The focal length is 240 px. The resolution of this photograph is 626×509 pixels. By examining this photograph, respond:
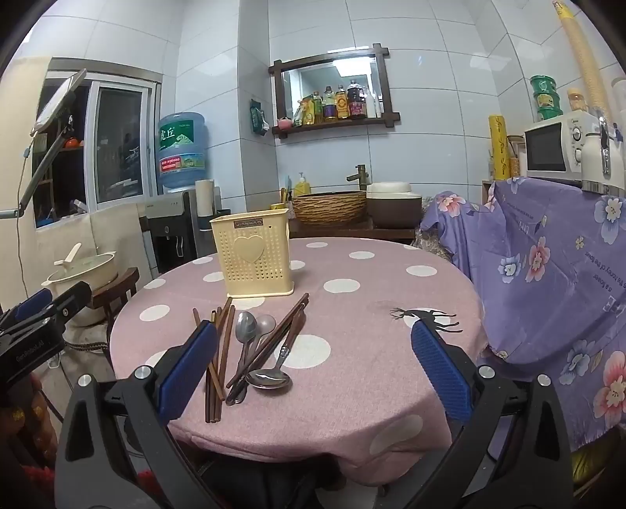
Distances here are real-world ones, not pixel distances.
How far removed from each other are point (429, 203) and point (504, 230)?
15.35 inches

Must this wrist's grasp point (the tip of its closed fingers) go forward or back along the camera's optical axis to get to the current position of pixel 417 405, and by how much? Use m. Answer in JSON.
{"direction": "forward", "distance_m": 0.051}

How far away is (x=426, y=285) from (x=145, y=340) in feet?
1.678

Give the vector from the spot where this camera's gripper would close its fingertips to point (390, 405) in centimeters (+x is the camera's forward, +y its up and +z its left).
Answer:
(5.7, -10.7, -7.1)

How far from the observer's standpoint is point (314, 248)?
2.497ft

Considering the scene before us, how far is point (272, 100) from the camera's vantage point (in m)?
1.345

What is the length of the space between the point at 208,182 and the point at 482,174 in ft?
4.901

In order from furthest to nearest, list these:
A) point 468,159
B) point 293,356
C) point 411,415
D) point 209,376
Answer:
point 468,159
point 293,356
point 209,376
point 411,415

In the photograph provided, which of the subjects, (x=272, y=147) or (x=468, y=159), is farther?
(x=272, y=147)

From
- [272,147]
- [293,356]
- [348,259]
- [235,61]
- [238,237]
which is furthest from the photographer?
[272,147]

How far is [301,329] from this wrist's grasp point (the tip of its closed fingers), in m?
0.220

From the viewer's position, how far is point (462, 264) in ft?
2.574

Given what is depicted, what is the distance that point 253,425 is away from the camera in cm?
17.5

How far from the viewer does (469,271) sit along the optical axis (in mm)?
768

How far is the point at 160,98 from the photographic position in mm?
1012

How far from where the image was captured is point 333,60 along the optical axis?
1.150 metres

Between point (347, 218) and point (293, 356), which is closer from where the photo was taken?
point (293, 356)

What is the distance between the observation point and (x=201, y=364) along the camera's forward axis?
0.274 ft

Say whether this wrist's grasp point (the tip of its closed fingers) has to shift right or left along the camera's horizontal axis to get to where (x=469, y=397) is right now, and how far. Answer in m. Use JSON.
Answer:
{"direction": "right", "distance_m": 0.048}

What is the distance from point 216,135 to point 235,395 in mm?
1267

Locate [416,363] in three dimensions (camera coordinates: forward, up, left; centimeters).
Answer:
(23.7, -12.6, -11.7)

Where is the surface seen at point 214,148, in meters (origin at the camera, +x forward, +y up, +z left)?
(1.135, 0.560, 0.534)

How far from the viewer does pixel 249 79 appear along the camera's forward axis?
1076mm

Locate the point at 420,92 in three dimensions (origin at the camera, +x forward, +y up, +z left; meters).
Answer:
(1.090, 0.944, -0.631)

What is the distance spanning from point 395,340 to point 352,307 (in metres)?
0.110

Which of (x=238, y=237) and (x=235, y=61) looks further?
(x=235, y=61)

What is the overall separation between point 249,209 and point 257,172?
0.751 feet
